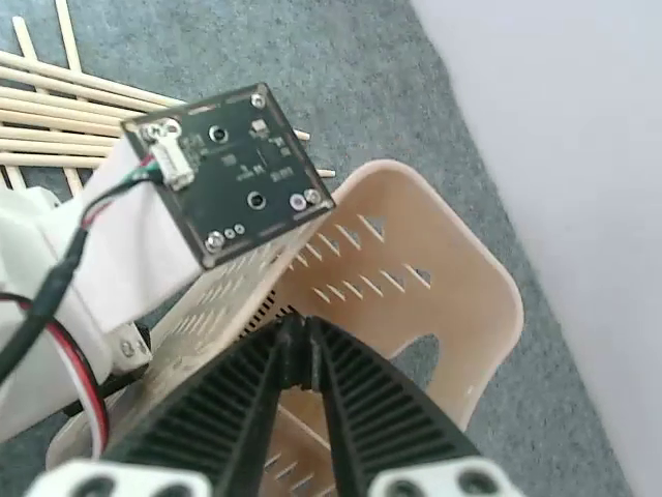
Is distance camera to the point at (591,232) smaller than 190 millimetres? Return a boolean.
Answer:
false
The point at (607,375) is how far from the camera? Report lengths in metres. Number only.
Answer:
0.368
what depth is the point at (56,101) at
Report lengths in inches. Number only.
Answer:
9.6
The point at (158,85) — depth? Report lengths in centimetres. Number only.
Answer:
27.4
